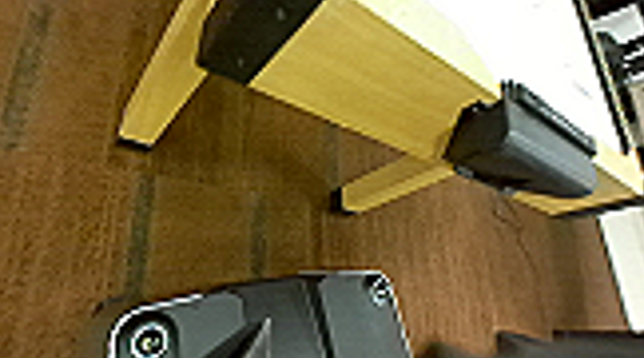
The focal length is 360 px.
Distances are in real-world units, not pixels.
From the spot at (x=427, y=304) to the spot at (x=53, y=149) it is 131.6 centimetres.
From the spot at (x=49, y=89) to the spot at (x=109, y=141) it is 17.1 centimetres.
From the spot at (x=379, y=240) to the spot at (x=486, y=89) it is 105.4 centimetres.
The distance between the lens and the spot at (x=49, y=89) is 85.2 centimetres.
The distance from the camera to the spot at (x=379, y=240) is 136.4 centimetres.
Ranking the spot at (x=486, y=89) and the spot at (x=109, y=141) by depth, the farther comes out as the spot at (x=109, y=141).
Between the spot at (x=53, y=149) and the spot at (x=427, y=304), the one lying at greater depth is the spot at (x=427, y=304).
